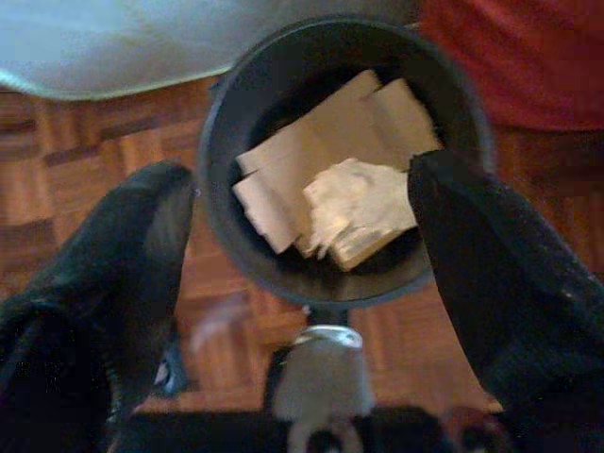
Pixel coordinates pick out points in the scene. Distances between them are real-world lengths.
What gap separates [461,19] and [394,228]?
23.1 cm

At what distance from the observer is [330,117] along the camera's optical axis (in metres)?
0.485

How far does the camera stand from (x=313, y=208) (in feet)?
1.569

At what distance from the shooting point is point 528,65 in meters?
0.412

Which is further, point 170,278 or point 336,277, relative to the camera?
point 336,277

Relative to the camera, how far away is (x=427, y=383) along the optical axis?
63.6 cm

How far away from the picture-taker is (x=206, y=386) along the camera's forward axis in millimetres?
685

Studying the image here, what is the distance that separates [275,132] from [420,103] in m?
0.178

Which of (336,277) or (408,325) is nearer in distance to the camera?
(336,277)

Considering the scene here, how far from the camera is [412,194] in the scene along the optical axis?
0.100 meters

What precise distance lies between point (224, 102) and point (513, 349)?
15.29 inches

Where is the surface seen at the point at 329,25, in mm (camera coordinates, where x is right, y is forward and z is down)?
(30, 381, -197)

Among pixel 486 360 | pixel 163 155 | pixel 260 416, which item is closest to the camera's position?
pixel 260 416

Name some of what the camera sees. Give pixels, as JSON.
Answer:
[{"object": "black bin", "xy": [226, 124]}]

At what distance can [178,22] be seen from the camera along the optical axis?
500 millimetres

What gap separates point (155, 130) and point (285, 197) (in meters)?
0.353

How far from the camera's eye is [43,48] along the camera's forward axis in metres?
0.507

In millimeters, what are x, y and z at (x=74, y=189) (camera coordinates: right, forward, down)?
(-428, 718, -63)
